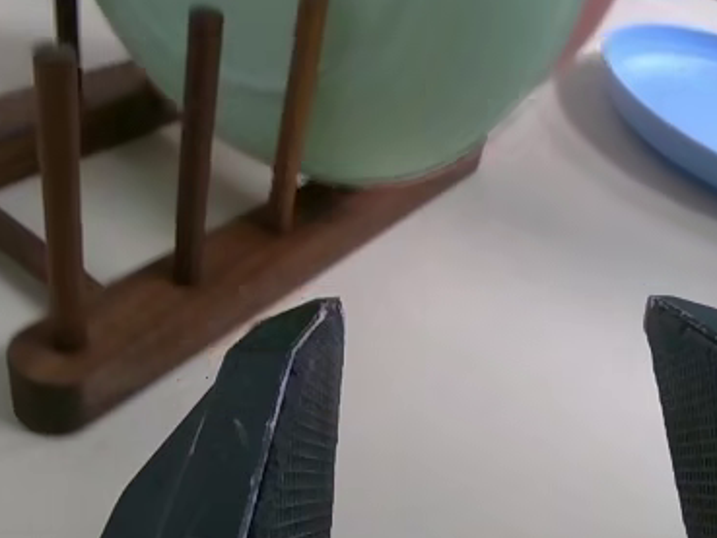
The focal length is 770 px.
how about the surface at column 389, row 53, is it farther than 17 inches from the camera
Return JSON.
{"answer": false}

Let me check the distance from the surface at column 32, row 298 to the surface at column 389, row 53. Answer in inches. Return JSON.
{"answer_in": 5.0}

Is the gap between the camera and the surface at column 238, row 480 smaller than 4 inches? Return JSON.
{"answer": true}

